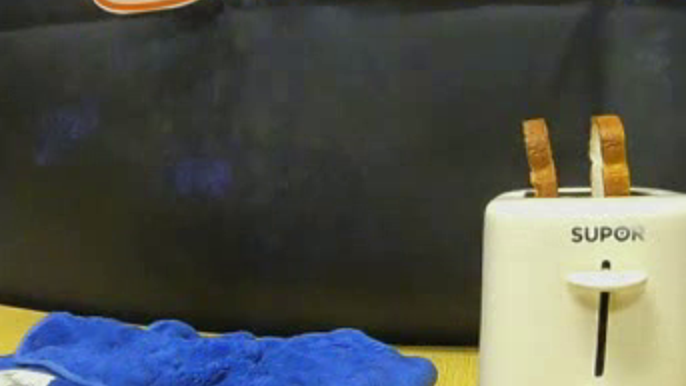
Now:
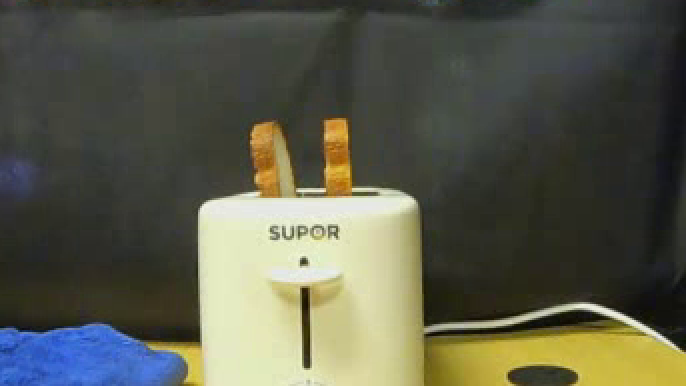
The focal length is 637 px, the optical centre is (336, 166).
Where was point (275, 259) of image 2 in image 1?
[576, 262]
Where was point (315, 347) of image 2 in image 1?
[608, 353]
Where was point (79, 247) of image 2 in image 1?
[322, 248]
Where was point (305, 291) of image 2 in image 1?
[605, 295]
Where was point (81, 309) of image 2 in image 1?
[325, 312]
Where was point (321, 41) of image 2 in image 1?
[569, 35]
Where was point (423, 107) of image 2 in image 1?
[675, 102]
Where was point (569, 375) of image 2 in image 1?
out of view
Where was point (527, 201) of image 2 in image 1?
out of view
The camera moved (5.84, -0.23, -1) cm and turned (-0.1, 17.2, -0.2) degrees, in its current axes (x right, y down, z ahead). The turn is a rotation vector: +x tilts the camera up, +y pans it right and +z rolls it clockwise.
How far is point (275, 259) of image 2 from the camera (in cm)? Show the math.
Same point in image 1: (576, 262)
Lens distortion: too large to triangulate
Estimated depth ≈ 33.8 cm
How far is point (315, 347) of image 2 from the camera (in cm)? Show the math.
Same point in image 1: (608, 353)
Lens distortion: too large to triangulate
Estimated depth ≈ 33.5 cm
